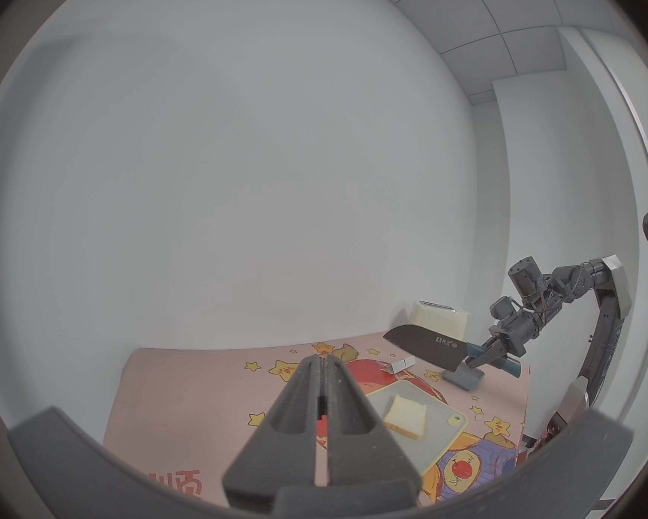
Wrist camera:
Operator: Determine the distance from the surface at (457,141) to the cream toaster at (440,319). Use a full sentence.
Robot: Measured in 3D, the distance from the surface at (457,141) to the cream toaster at (440,319) is 1264 millimeters.
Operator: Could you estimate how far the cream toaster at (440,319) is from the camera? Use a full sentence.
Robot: In this image, the depth of the cream toaster at (440,319) is roughly 684 millimeters.
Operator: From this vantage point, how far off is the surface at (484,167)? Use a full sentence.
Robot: Along the camera's viewing axis, the surface at (484,167) is 1359 millimeters out.
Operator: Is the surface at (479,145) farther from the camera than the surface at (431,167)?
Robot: Yes
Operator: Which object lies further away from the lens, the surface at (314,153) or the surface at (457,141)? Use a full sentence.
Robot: Of the surface at (314,153) and the surface at (457,141), the one farther from the camera is the surface at (457,141).
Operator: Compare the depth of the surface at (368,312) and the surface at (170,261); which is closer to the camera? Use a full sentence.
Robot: Of the surface at (170,261) and the surface at (368,312), the one nearer the lens is the surface at (170,261).
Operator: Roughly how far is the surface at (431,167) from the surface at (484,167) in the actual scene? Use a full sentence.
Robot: The straight-line distance between the surface at (431,167) and the surface at (484,167) is 1049 millimeters.
